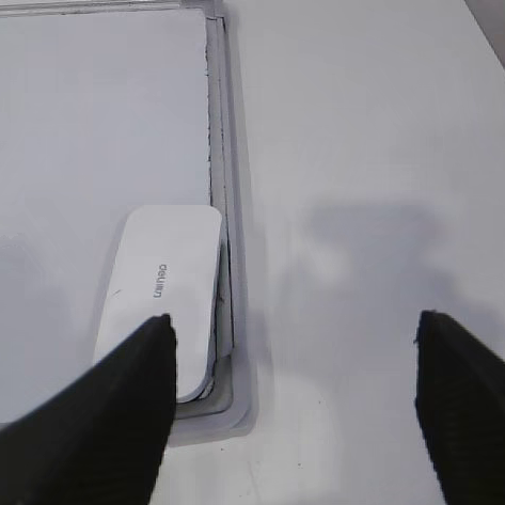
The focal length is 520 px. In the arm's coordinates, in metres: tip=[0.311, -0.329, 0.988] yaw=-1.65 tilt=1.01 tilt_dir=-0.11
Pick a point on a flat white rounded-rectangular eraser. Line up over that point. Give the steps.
Flat white rounded-rectangular eraser: pixel (163, 294)
Going straight down, the gripper lands at: (268, 486)
Error right in the picture ≈ -0.066 m
Error up in the picture ≈ 0.102 m
Picture right, in the arm's axes = (cos(yaw), sin(yaw)) = (cos(-1.65), sin(-1.65)) = (-0.079, -0.997)
Picture up, in the arm's axes = (-sin(yaw), cos(yaw)) = (0.997, -0.079)
Move = error right × picture right + error up × picture up = -0.066 × (-0.079, -0.997) + 0.102 × (0.997, -0.079) = (0.107, 0.058) m
New position = tip + move = (0.311, -0.329) + (0.107, 0.058) = (0.418, -0.271) m
Distance to move = √(0.107² + 0.058²) = 0.122 m
Already lined up (within 0.02 m)? 0.122 ≥ 0.02, so no
